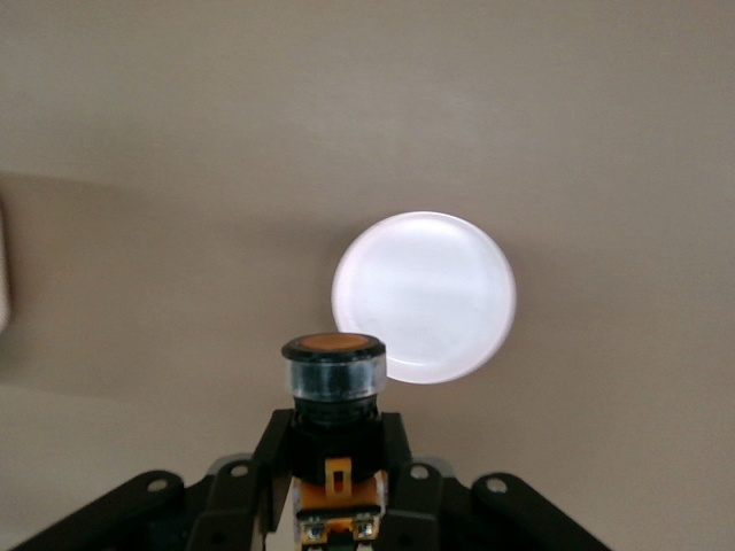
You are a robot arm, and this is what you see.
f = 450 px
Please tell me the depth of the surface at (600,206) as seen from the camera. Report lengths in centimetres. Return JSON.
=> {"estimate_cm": 44.4}
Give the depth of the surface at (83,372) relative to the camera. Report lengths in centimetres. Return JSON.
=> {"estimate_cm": 52.6}
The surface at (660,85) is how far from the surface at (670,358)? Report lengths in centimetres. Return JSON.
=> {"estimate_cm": 28.0}
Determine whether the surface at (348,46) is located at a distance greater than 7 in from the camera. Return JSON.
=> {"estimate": true}
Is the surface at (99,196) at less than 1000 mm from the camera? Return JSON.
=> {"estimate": true}
